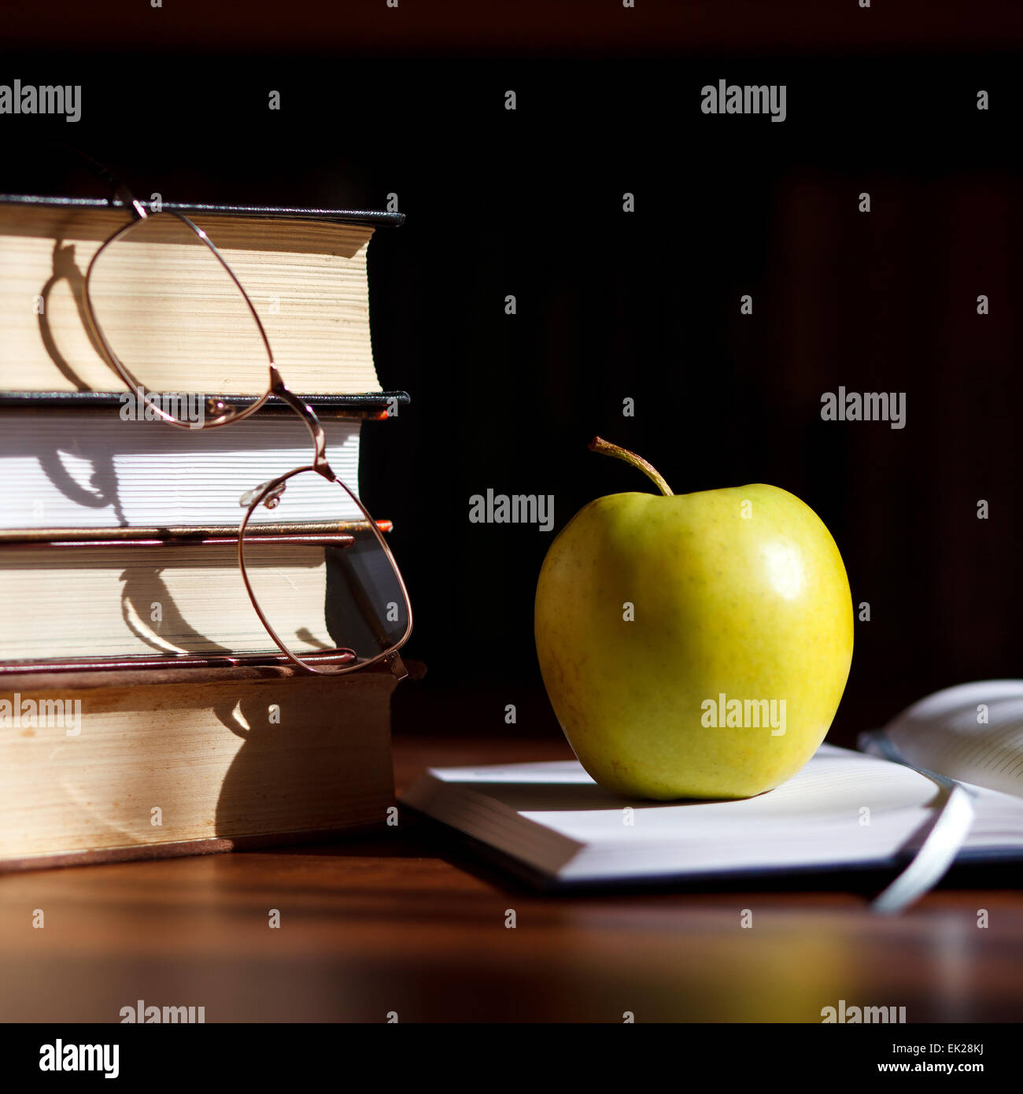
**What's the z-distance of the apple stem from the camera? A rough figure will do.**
about 44 cm

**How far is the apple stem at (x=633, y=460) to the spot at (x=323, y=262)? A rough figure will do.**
about 9 cm

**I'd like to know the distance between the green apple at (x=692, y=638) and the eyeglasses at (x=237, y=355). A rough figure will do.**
about 12 cm

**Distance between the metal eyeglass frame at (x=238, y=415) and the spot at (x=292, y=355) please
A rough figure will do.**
about 2 cm

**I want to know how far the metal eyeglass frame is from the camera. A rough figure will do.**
about 39 cm

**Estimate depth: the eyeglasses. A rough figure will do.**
about 40 cm

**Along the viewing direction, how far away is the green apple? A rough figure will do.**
about 40 cm

